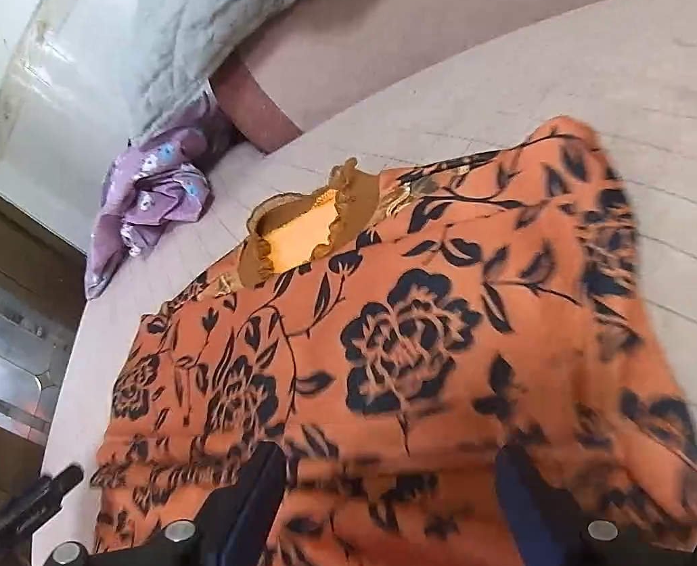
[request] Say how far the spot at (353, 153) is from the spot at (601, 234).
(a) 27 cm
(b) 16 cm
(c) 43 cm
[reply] a
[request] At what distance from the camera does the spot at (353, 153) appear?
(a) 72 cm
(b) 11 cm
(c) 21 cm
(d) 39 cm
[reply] d
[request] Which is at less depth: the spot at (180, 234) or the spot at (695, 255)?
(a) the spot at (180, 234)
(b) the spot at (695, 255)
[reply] b
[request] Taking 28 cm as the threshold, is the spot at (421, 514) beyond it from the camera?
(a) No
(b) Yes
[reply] a
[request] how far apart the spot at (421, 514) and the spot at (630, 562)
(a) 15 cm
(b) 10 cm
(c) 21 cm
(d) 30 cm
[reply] b
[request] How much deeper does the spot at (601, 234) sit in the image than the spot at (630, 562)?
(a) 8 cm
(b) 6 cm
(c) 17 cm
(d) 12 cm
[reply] d
